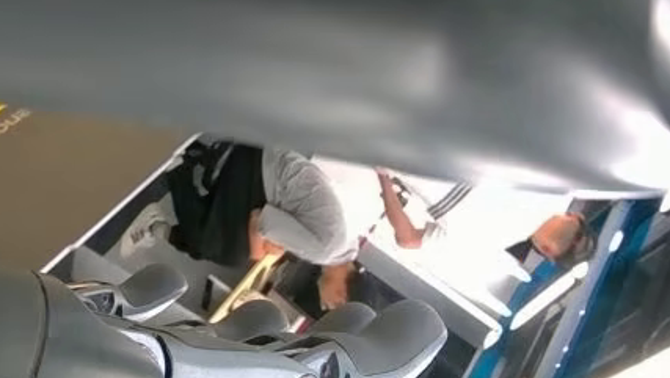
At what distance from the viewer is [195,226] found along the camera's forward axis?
8.290 ft

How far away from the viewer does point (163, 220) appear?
2608 mm

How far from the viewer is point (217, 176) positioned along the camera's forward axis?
2473 mm

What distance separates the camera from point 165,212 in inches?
103.03

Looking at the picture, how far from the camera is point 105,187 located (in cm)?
44.2

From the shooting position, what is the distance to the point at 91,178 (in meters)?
0.446

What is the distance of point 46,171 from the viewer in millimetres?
446
